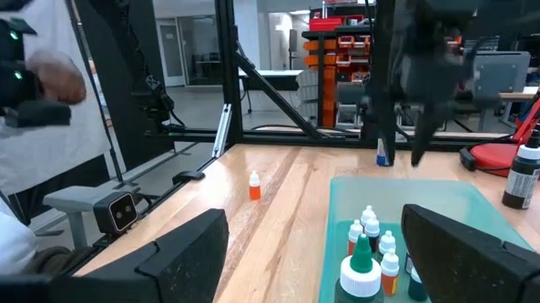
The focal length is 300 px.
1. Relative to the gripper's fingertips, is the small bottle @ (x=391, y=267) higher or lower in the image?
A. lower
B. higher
A. lower
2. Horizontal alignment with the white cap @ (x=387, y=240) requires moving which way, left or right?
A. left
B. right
B. right
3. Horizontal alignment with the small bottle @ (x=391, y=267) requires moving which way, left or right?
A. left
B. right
B. right
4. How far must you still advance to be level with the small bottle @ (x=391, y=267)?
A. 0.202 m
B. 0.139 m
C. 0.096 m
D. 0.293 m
B. 0.139 m
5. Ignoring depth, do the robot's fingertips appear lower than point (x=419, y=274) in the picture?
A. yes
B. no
B. no
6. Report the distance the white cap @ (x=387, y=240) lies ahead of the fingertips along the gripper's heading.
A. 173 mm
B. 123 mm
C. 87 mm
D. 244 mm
A. 173 mm
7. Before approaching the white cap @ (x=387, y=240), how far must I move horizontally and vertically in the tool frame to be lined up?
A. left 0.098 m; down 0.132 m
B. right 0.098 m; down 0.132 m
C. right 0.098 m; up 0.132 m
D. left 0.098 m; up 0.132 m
B. right 0.098 m; down 0.132 m
